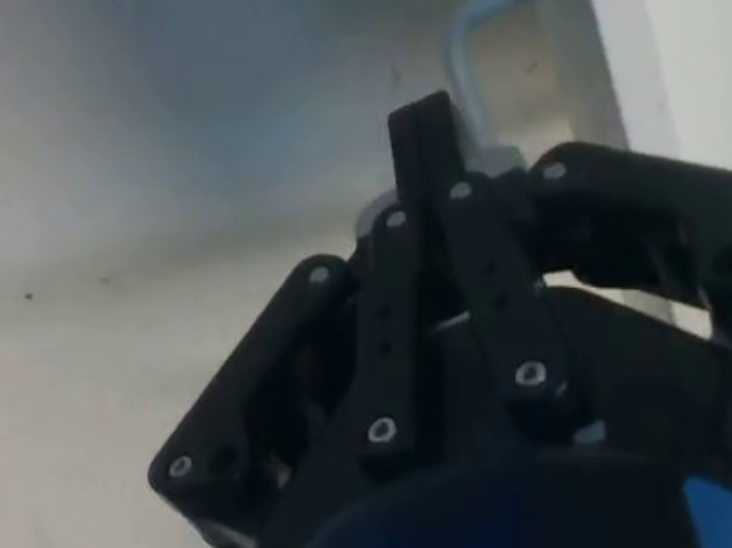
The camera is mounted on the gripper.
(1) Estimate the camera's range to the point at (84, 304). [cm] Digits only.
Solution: 49.2
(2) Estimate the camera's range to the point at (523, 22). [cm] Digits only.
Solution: 54.1
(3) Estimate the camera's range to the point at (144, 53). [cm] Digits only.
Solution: 45.3
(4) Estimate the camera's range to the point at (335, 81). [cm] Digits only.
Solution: 50.3
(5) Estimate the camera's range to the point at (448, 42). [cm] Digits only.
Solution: 51.3
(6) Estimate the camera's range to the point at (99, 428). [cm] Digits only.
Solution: 52.6
